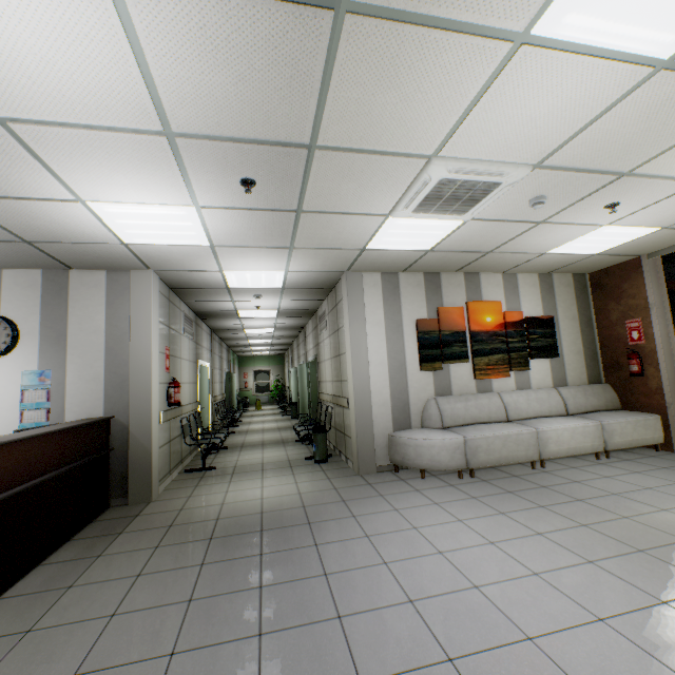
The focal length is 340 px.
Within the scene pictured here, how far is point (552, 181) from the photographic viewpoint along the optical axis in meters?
3.27

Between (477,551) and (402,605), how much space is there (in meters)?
0.98

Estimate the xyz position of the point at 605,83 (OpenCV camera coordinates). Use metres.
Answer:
(1.71, -1.62, 2.15)

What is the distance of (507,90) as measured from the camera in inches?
84.8

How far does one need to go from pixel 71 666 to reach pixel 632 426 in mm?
7214

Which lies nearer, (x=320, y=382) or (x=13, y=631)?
(x=13, y=631)

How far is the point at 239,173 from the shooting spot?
112 inches

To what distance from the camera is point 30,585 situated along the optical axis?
277cm

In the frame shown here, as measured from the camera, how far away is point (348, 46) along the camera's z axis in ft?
5.93

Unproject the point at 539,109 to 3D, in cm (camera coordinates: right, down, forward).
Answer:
(139, -158, 233)

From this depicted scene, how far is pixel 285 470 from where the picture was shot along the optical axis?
19.0 feet

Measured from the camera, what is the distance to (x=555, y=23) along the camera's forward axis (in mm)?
1752

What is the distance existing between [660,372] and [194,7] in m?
7.53

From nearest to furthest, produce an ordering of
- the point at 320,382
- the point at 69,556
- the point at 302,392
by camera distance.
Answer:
the point at 69,556 → the point at 320,382 → the point at 302,392

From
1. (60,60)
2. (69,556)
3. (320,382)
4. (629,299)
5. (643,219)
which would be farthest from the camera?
(320,382)

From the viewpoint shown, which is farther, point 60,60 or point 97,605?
point 97,605

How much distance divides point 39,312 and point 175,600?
431 centimetres

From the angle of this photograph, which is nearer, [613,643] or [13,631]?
[613,643]

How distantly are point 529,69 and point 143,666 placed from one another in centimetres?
411

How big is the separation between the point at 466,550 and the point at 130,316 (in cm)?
503

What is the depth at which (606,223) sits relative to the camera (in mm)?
4336

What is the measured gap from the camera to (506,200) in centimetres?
359

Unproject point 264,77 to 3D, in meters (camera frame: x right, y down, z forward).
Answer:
(-0.43, -1.51, 1.96)
